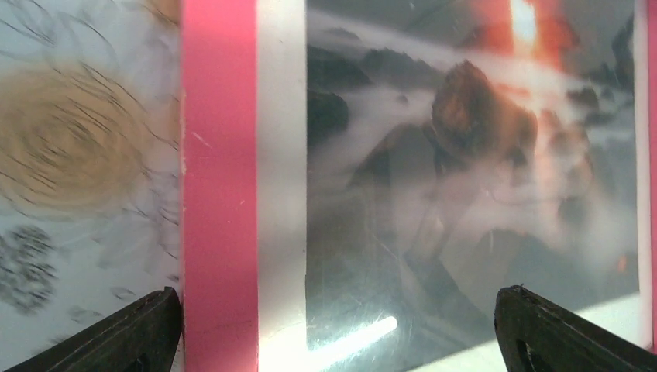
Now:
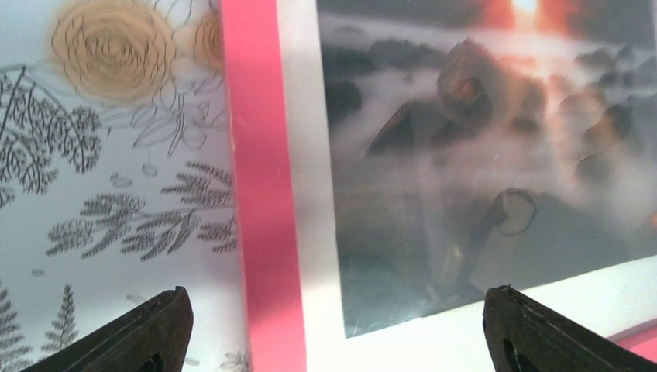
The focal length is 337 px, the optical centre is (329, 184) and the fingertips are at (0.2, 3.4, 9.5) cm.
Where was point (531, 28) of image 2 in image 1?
[527, 58]
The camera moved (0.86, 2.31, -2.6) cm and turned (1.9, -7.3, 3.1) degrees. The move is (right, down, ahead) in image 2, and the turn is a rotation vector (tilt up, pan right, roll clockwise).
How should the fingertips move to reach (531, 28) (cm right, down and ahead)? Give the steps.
Same point in image 1: (527, 58)
Lens distortion: small
Without the rotation = (527, 58) rotated by (-1.9, 7.3, -3.1) degrees = (579, 48)
Disparity in x = 579 - 531 = 48 px
Pixels from centre = 579 - 329 = 250 px
Depth = (focal length × move right - pixels from centre × move ahead) / disparity = (337 × 0.86 - 250 × (-2.6)) / 48 = (289.82 - (-650)) / 48 = 939.82 / 48 = 19.6 cm
Right of the camera ≈ 11.9 cm
Down from the camera ≈ -9.3 cm
From the fingertips = (right, down, depth) - fingertips = (11.9, -9.3, 19.6) - (0.2, 3.4, 9.5) = (11.7, -12.7, 10.1) cm
If I closed now, would that point be between the fingertips? no
